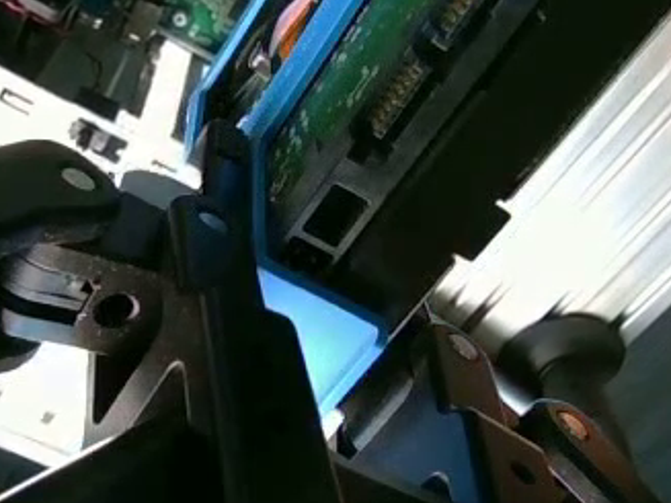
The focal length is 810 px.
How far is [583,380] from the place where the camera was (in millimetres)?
525

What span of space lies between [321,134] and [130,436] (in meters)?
0.069

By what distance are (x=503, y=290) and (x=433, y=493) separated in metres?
0.433

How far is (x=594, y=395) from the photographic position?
1.687ft

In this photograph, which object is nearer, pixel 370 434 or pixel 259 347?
pixel 259 347

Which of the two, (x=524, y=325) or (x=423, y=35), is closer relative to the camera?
(x=423, y=35)

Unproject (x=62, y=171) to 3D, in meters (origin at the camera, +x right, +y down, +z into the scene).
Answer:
(-0.037, -0.011, 0.106)

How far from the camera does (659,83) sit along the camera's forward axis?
457 millimetres

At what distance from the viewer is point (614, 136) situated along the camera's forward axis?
1.546 feet

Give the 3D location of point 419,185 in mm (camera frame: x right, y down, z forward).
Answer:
(12, -10, 126)

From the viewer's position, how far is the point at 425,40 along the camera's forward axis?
0.388 feet

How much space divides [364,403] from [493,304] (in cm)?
40.5

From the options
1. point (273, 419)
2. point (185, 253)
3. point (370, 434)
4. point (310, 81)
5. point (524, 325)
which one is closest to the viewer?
point (273, 419)

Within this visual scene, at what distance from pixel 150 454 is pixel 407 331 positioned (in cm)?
6.9

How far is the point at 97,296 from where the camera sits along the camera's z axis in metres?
0.107

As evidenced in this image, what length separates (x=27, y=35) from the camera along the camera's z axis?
266mm

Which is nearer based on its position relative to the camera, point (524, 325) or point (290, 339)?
point (290, 339)

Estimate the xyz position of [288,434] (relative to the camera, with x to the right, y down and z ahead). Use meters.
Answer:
(-0.005, 0.019, 0.083)

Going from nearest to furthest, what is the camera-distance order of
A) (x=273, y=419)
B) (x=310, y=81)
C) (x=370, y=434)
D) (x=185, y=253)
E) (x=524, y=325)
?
1. (x=273, y=419)
2. (x=185, y=253)
3. (x=370, y=434)
4. (x=310, y=81)
5. (x=524, y=325)

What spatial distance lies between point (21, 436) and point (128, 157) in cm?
37.1

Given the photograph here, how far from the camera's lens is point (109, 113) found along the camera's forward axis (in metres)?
0.270

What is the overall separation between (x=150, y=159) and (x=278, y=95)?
0.409ft

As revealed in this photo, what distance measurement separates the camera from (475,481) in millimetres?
98
